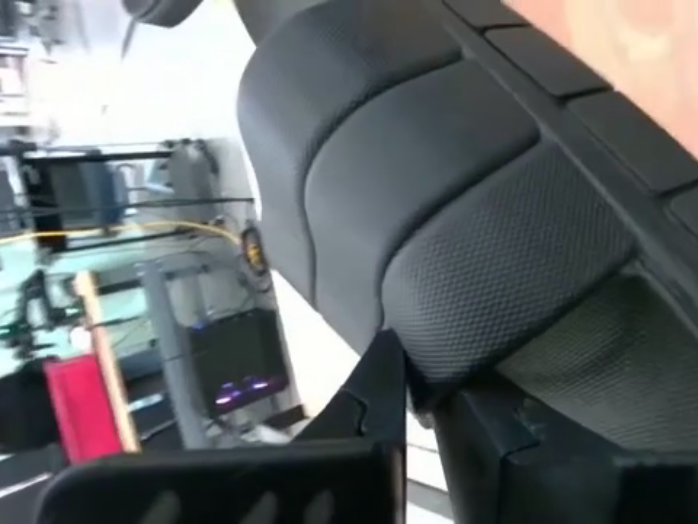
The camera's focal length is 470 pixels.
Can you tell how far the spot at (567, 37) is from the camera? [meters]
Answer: Its depth is about 0.272 meters.
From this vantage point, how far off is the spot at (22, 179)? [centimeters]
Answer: Approximately 251.6 centimeters.
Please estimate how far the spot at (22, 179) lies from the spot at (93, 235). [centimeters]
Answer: The distance is about 45.9 centimeters.
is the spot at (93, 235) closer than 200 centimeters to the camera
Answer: No
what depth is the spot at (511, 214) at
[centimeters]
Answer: The depth is 7.8 centimeters.
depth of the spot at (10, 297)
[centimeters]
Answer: Close to 298.0 centimeters.
